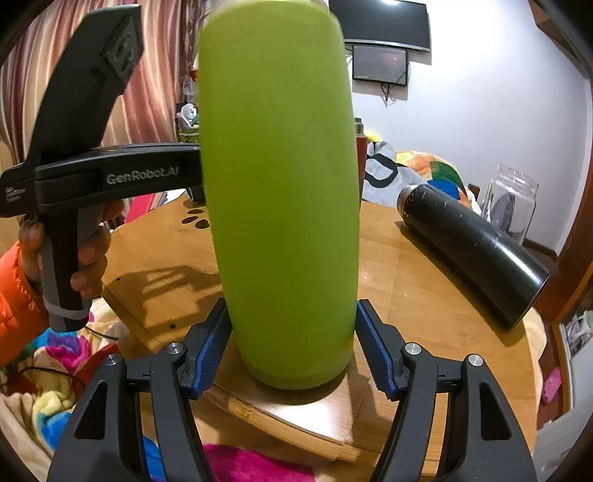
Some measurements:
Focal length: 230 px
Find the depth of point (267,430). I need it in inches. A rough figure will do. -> Around 4 inches.
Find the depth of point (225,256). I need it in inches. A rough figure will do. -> Around 3 inches.
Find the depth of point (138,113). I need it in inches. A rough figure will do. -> Around 50 inches.
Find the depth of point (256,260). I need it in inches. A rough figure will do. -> Around 3 inches.
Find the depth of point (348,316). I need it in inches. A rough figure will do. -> Around 4 inches.
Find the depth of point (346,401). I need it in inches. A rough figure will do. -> Around 4 inches.
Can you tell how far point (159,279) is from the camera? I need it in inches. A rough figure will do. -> 7 inches from the camera.
